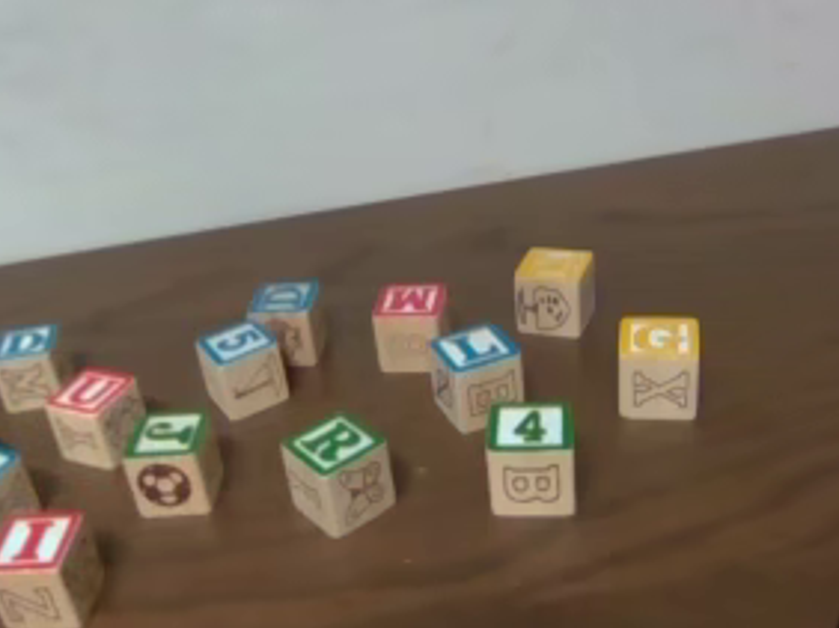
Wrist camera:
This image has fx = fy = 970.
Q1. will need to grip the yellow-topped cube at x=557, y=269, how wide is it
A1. About 3 centimetres.

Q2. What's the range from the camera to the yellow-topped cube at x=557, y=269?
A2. Somewhere near 45 centimetres.

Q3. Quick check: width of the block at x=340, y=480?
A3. Around 4 centimetres, I'd say.

